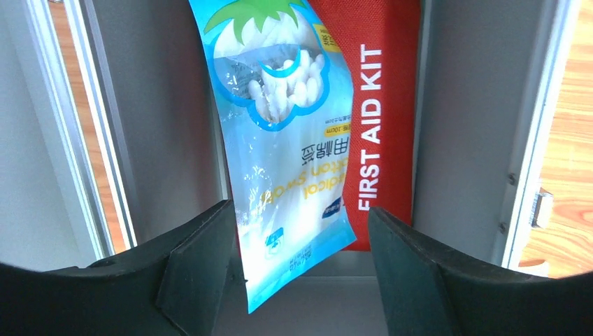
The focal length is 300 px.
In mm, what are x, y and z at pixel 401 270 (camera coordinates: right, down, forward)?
(32, 32, 97)

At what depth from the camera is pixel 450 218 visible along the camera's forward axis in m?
0.167

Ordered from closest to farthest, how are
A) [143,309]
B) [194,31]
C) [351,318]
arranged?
[143,309]
[194,31]
[351,318]

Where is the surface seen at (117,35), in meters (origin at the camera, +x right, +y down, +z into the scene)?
(-0.070, -0.051, 0.113)

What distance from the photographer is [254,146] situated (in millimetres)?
151

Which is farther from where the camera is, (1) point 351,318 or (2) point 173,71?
(1) point 351,318

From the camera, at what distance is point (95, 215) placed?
4.65 inches

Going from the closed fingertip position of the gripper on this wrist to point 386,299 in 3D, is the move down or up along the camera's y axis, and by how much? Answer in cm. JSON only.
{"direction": "down", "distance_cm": 3.1}

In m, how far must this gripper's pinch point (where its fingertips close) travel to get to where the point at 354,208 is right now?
0.080

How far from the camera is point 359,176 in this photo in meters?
0.207

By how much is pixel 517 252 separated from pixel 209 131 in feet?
0.614

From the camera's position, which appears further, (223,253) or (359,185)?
(359,185)

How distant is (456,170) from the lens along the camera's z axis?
15.9 cm

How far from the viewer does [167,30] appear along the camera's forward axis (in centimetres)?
15.1

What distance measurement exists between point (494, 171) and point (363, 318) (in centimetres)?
15.1

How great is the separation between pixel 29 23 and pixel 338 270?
240 mm

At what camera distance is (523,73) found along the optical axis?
0.105m

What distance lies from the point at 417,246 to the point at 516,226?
0.051 metres

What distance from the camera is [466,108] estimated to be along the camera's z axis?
148 mm

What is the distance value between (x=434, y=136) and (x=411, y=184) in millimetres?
43

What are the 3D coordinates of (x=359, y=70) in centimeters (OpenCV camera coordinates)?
(3.5, -6.1, 18.3)

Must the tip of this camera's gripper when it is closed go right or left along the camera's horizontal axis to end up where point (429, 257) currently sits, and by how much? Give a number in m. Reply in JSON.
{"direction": "right", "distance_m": 0.035}

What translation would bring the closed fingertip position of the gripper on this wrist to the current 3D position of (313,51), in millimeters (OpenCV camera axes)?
(7, -80, 7)

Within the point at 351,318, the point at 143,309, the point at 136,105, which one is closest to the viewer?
the point at 143,309

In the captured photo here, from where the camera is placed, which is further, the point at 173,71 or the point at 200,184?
the point at 200,184

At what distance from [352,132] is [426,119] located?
0.172ft

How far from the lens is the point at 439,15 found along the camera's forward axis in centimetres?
17.8
